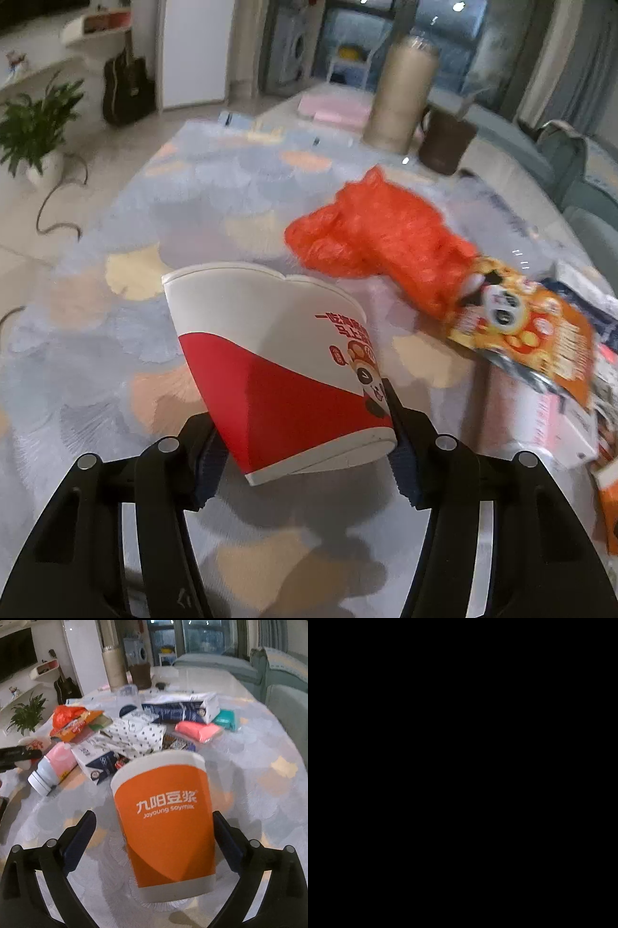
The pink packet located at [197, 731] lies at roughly 7.7 inches from the camera.
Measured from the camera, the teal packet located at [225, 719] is 8.2 inches away.
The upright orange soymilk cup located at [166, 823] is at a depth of 3.1 inches.
